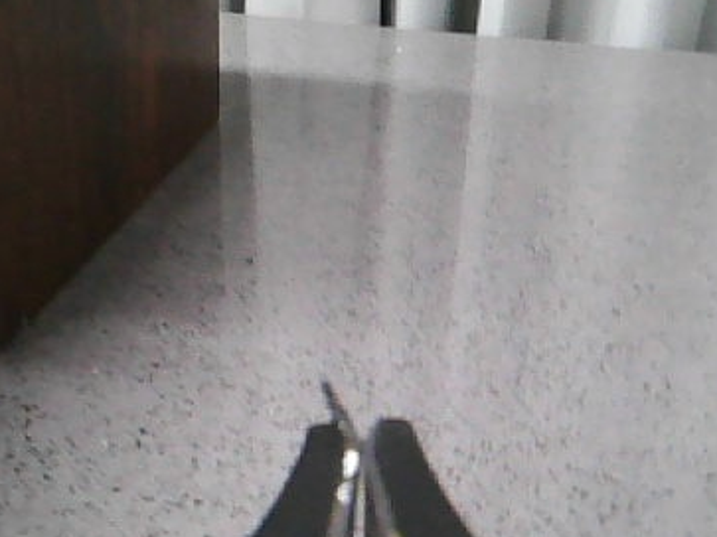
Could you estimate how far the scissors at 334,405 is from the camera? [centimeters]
31.0 centimeters
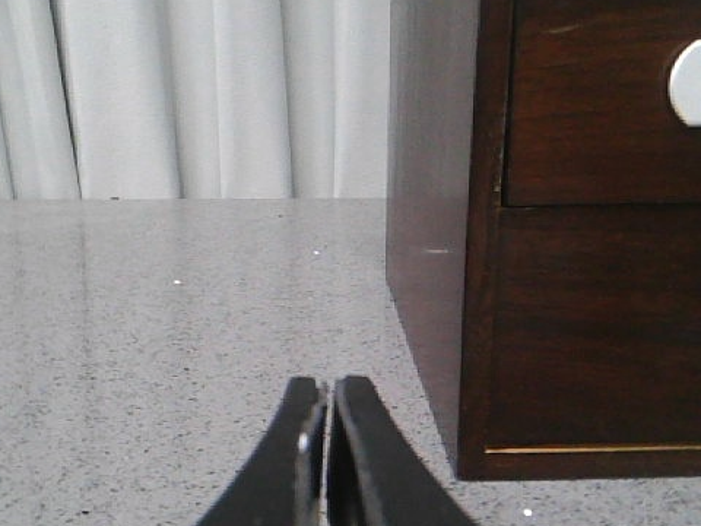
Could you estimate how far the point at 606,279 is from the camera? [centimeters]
28.5 centimeters
